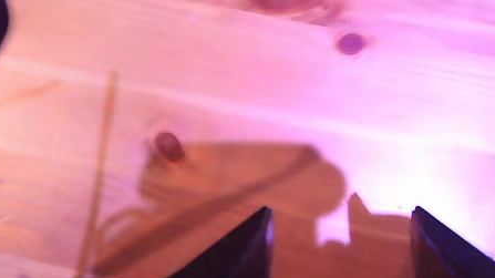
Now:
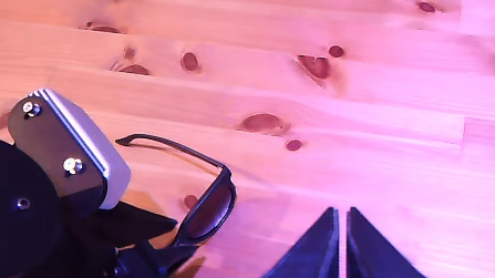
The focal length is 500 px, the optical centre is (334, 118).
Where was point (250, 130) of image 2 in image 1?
[269, 11]
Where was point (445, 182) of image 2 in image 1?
out of view
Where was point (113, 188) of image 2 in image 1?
moved
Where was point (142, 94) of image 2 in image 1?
out of view
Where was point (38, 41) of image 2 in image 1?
out of view
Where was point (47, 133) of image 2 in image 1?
moved
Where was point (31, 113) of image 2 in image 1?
moved
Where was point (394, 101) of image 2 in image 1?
out of view
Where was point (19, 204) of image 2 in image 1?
moved
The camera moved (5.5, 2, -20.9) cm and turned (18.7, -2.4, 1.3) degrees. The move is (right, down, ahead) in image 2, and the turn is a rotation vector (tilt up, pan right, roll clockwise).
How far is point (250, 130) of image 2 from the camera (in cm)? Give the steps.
In image 1: (269, 11)
Lens distortion: small
Without the rotation = (269, 11) rotated by (-18.7, 2.4, -1.3) degrees = (291, 177)
Shift in y = 177 − 130 = 47 px
Pixels from centre = 177 − 118 = 59 px
Depth = (focal length × move down − pixels from centre × move ahead) / shift = (500 × 2 − 59 × (-20.9)) / 47 = (1000 − (-1233.1)) / 47 = 2233.1 / 47 = 47.5 cm
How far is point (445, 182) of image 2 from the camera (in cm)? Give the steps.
In image 1: out of view, so can't triangulate
Depth by eye ≈ 42.8 cm
